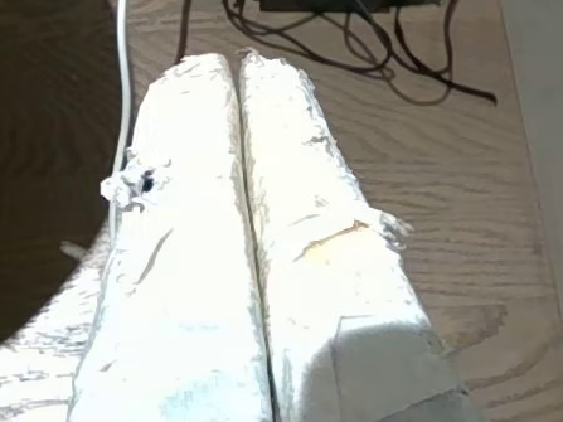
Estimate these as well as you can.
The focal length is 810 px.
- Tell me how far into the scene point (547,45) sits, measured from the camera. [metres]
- Estimated at 0.676 m.
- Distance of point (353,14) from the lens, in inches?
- I'd estimate 30.2 in.
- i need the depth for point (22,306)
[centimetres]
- Roughly 71.9 cm.
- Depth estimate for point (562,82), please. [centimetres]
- I'd say 66.0 cm.
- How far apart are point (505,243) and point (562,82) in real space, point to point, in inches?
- Straight line: 5.5 in.
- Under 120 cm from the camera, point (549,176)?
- Yes
